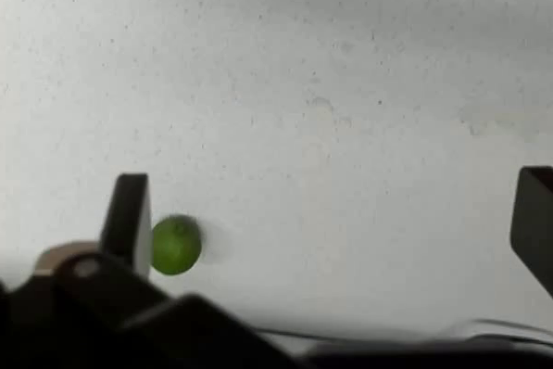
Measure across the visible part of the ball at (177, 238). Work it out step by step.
True span ~ 6.5 cm
Edges: (177, 214), (177, 274)
Span in the image = 274 - 214 = 60 px
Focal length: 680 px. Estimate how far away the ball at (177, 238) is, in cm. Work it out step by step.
Distance = focal length * true span / span in the image = 680 * 6.5 / 60 = 73.7 cm
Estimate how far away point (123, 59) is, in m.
0.627
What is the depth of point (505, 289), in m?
0.751
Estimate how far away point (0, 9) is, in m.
0.610
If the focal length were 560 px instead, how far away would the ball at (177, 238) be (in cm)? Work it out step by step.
Distance = focal length * true span / span in the image = 560 * 6.5 / 60 = 60.7 cm
